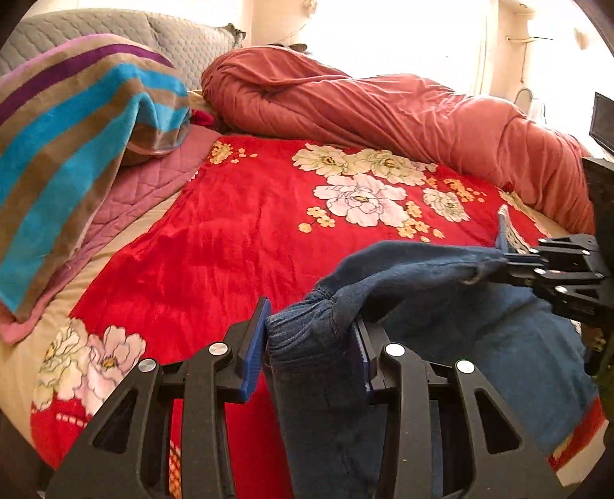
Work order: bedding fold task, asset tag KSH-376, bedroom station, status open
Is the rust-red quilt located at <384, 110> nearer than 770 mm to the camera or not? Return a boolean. true
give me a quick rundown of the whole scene Black grippers are handling a blue denim garment over a bed in a bright room. The bed has a red cover with big pale flowers, a bunched-up reddish blanket toward the back, and striped fabric on the left. A padded grey headboard and a bright window are behind it.
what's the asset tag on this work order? KSH-376
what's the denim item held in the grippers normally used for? wearing as clothing
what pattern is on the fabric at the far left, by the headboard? It has wide stripes in blue, brown and purple.
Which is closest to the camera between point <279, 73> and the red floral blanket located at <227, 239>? the red floral blanket located at <227, 239>
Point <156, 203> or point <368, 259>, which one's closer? point <368, 259>
